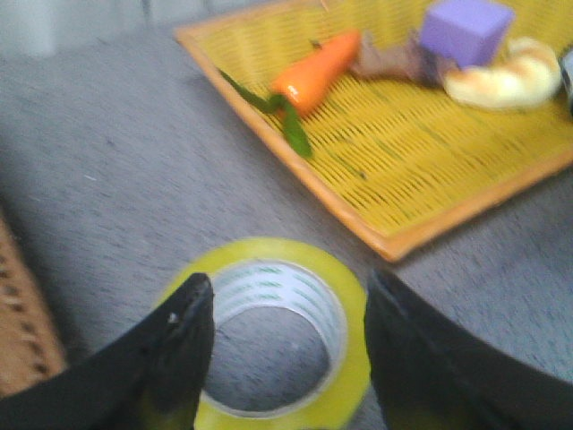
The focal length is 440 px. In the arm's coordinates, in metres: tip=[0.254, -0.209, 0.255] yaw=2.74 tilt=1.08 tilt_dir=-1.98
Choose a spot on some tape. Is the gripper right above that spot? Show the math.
Tape: at (277, 337)
Spot straight below the gripper: (275, 427)
Gap right in the picture ≈ 0.002 m
Gap up in the picture ≈ 0.060 m
Picture right, in the arm's axes = (cos(yaw), sin(yaw)) = (cos(2.74), sin(2.74)) = (-0.920, 0.391)
Picture up, in the arm's axes = (-sin(yaw), cos(yaw)) = (-0.391, -0.920)
Move = gap right × picture right + gap up × picture up = 0.002 × (-0.920, 0.391) + 0.060 × (-0.391, -0.920) = (-0.025, -0.054) m
Target = tip + move = (0.254, -0.209) + (-0.025, -0.054) = (0.229, -0.263) m
Length of the move = √((-0.025)² + (-0.054)²) = 0.060 m
Lined up (within 0.02 m)? 0.060 ≥ 0.02, so no
